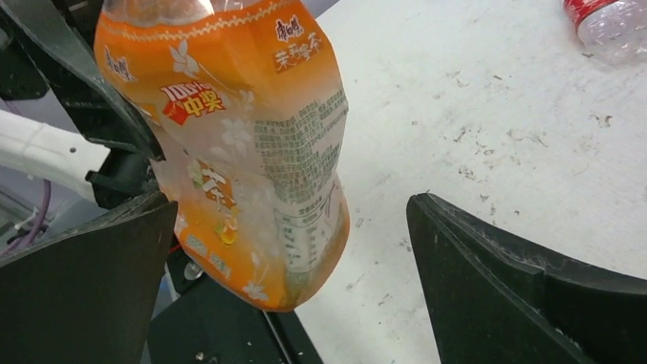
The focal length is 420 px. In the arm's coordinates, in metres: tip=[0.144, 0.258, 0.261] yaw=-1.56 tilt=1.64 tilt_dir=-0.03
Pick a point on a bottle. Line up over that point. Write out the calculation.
Bottle: at (609, 5)
Spot straight below the gripper: (289, 199)
Offset right in the picture ≈ 0.250 m
Offset up in the picture ≈ 0.300 m
Picture right, in the arm's axes = (cos(yaw), sin(yaw)) = (cos(-1.56), sin(-1.56)) = (0.011, -1.000)
Picture up, in the arm's axes = (-sin(yaw), cos(yaw)) = (1.000, 0.011)
Move = offset right × picture right + offset up × picture up = 0.250 × (0.011, -1.000) + 0.300 × (1.000, 0.011) = (0.303, -0.247) m
Goal = tip + move = (0.144, 0.258) + (0.303, -0.247) = (0.447, 0.011) m
Distance to move = √(0.303² + (-0.247)²) = 0.391 m
Lined up to begin with (within 0.02 m)? 0.391 ≥ 0.02, so no
